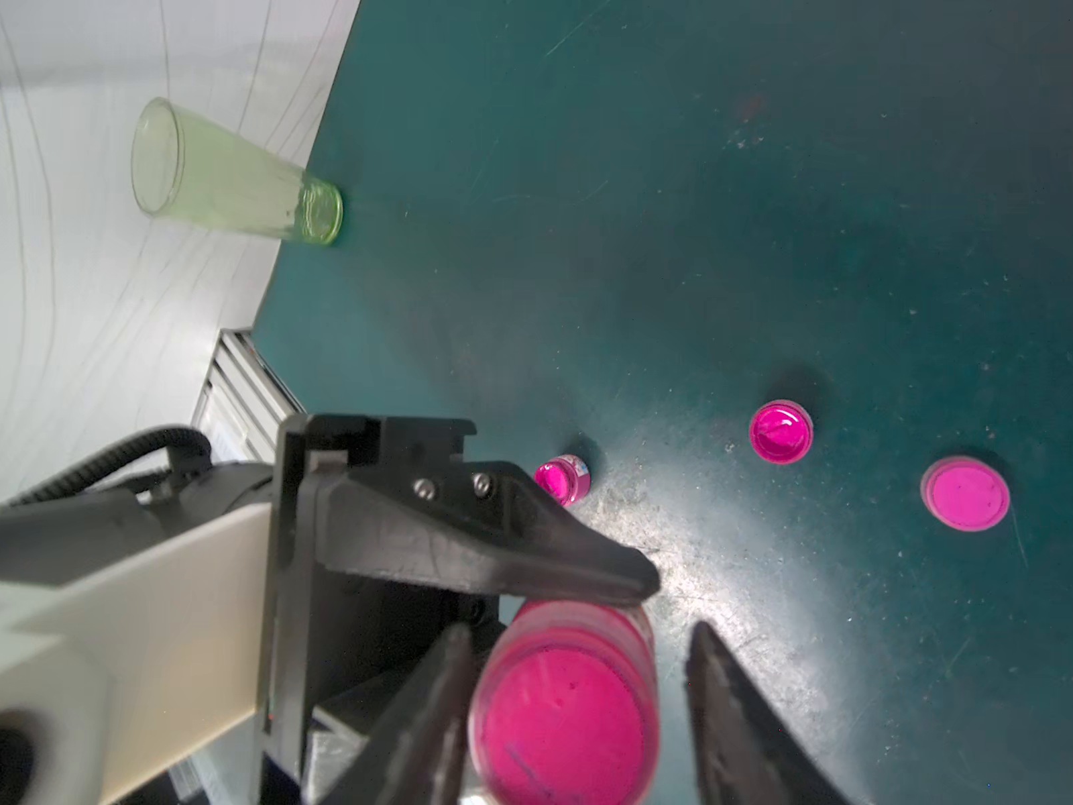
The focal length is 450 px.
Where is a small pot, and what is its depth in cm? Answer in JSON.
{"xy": [561, 477], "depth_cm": 31.7}
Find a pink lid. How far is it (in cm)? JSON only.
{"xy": [568, 712], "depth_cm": 7.6}
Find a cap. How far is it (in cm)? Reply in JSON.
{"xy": [964, 494], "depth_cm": 22.6}
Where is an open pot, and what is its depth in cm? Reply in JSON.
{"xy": [779, 431], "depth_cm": 25.6}
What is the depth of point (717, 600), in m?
0.294
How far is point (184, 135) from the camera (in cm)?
34.1
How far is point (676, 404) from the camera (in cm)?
30.6
